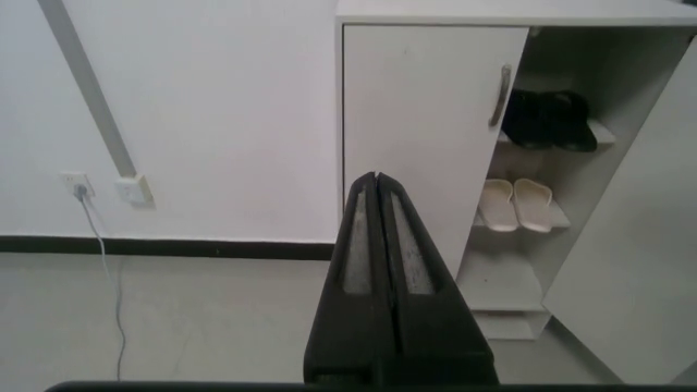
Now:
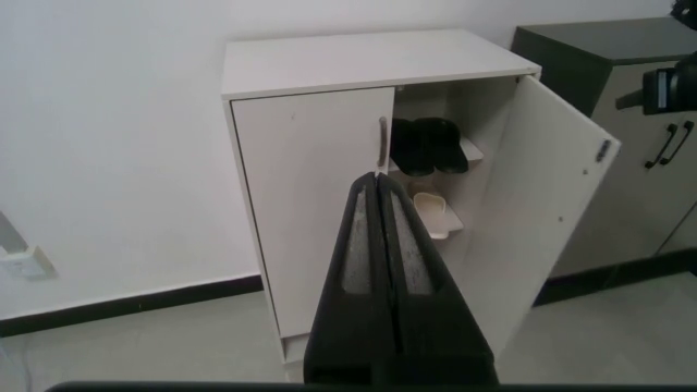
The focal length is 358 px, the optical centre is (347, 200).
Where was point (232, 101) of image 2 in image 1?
[345, 26]
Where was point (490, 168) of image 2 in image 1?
[621, 155]
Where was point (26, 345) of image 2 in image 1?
[123, 265]
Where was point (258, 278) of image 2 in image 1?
[330, 247]
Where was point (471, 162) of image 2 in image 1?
[599, 144]
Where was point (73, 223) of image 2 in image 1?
[175, 159]
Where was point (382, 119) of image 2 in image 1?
[506, 67]
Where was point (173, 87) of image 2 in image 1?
[285, 32]
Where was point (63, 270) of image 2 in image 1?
[161, 203]
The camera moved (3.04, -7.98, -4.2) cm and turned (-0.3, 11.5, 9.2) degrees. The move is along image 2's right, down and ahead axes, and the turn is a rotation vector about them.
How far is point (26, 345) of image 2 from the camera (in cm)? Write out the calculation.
Match in image 1: (123, 265)
Lens distortion: small
With the camera's turn undone = (123, 265) rotated by (0.3, -11.5, -9.2) degrees = (24, 321)
Parallax in y = 321 − 345 = -24 px
Pixels from centre = 321 − 200 = 121 px
Depth = (focal length × move down − pixels from centre × move ahead) ÷ parallax = (358 × (-7.98) − 121 × (-4.2)) ÷ (-24) = (-2856.84 − (-508.2)) ÷ (-24) = -2348.64 ÷ (-24) = 97.9 cm
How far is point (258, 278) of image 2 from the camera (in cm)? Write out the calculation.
Match in image 1: (330, 247)
Lens distortion: small
With the camera's turn undone = (330, 247) rotated by (0.3, -11.5, -9.2) degrees = (265, 254)
Parallax in y = 254 − 278 = -24 px
Pixels from centre = 254 − 200 = 54 px
Depth = (focal length × move down − pixels from centre × move ahead) ÷ parallax = (358 × (-7.98) − 54 × (-4.2)) ÷ (-24) = (-2856.84 − (-226.8)) ÷ (-24) = -2630.04 ÷ (-24) = 109.6 cm
